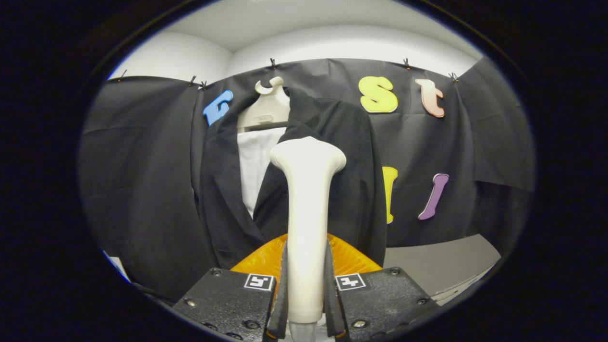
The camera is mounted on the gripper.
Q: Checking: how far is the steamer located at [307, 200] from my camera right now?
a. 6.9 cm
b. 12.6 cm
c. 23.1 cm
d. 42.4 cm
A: b. 12.6 cm
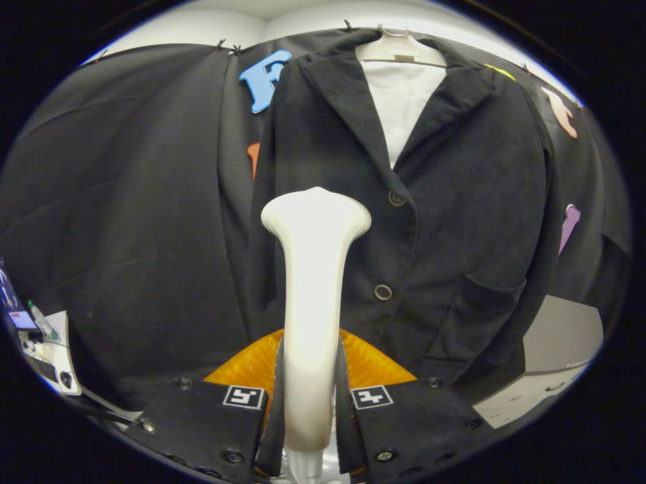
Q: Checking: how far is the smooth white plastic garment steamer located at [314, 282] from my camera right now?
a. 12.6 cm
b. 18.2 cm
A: a. 12.6 cm
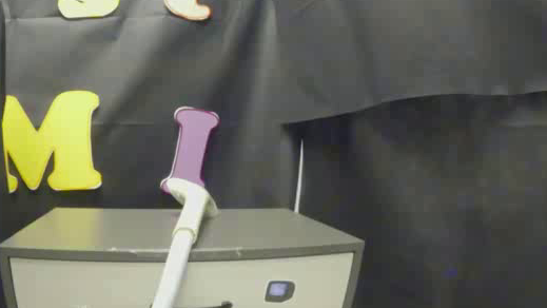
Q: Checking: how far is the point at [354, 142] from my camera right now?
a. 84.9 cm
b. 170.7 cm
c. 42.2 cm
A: a. 84.9 cm
